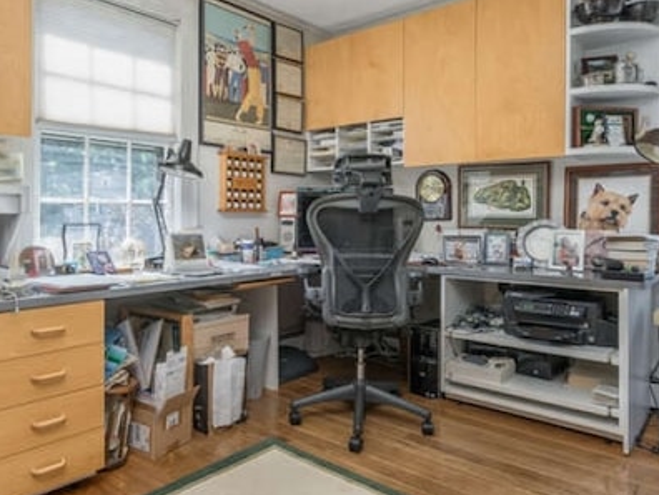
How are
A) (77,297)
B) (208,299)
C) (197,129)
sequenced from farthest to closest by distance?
1. (197,129)
2. (208,299)
3. (77,297)

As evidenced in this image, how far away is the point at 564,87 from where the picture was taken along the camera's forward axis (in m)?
2.88

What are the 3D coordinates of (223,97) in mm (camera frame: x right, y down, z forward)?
(-711, -996, 3409)

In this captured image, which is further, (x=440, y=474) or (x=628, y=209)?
(x=628, y=209)

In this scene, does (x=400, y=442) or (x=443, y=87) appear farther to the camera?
(x=443, y=87)

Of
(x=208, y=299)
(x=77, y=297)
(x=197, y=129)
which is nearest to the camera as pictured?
(x=77, y=297)

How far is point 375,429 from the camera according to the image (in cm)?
264

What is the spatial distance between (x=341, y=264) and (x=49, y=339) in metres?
1.32

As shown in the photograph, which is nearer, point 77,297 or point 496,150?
point 77,297

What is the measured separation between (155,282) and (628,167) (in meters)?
2.63

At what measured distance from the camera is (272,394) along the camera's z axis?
3.12 m

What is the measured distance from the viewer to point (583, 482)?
2203mm

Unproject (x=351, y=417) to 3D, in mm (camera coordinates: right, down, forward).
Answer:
(110, 901, 2779)

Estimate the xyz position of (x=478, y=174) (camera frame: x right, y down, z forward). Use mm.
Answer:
(981, -489, 3572)

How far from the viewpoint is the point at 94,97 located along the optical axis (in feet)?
8.92

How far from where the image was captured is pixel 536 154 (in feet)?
9.80

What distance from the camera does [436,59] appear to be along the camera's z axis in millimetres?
3323

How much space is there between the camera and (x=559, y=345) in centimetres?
273

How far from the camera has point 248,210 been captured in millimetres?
3533

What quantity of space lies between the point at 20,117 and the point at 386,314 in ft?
6.04

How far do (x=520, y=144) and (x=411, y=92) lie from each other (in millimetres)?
797

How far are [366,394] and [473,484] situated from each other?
2.32 feet

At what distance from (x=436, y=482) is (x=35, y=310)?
1.69 meters
